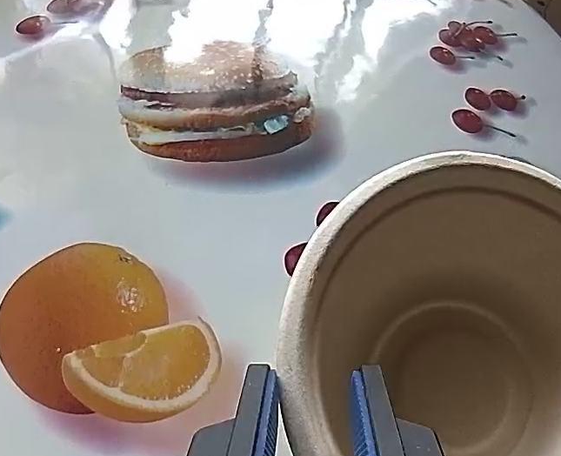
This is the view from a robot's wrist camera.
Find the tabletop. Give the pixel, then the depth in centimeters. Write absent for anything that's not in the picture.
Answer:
35,176, 20.6 centimeters
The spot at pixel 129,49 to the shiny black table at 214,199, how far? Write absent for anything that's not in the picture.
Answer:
absent
